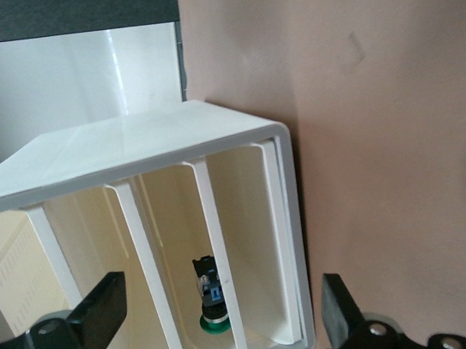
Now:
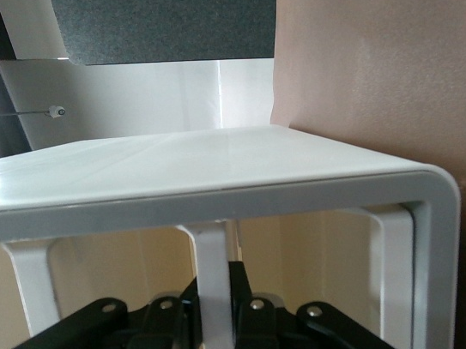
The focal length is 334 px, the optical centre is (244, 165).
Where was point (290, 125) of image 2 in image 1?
[205, 100]
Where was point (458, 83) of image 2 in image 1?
[284, 86]
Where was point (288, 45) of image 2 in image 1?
[195, 40]
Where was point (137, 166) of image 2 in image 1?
[142, 142]
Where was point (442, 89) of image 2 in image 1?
[280, 87]
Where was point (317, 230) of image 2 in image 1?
[237, 163]
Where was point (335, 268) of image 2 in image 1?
[250, 180]
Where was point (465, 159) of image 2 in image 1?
[291, 116]
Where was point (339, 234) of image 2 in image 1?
[248, 161]
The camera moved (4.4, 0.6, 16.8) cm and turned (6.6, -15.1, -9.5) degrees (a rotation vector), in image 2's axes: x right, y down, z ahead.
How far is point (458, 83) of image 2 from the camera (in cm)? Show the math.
Match in image 1: (284, 86)
Lens distortion: small
Corrected for the turn = (284, 86) rotated by (-6.6, 15.1, 9.5) degrees = (387, 137)
Shift in x = 387 - 458 = -71 px
Pixels from centre = 387 - 244 = 143 px
Depth = (focal length * move right - pixels from centre * move ahead) / shift = (334 * 4.4 - 143 * 16.8) / (-71) = (1469.6 - 2402.4) / (-71) = -932.8 / (-71) = 13.1 cm
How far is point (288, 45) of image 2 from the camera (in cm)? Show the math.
Match in image 1: (195, 40)
Lens distortion: small
Corrected for the turn = (195, 40) rotated by (-6.6, 15.1, 9.5) degrees = (301, 83)
Shift in y = 83 - 45 = 38 px
Pixels from centre = 83 - 165 = -82 px
Depth = (focal length * move down - pixels from centre * move ahead) / shift = (334 * 0.6 - (-82) * 16.8) / 38 = (200.4 - (-1377.6)) / 38 = 1578 / 38 = 41.5 cm
